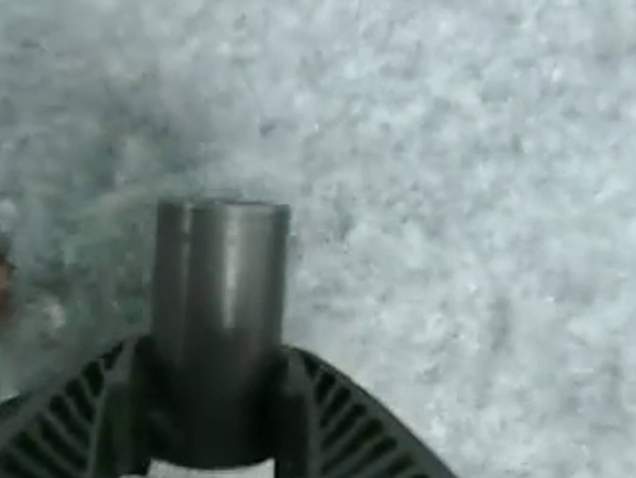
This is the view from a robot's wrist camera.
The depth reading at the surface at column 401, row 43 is 17.6 centimetres.
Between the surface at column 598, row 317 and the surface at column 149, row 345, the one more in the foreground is the surface at column 149, row 345.
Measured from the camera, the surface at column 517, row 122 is 17.2 centimetres away.
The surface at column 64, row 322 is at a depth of 17.2 centimetres.
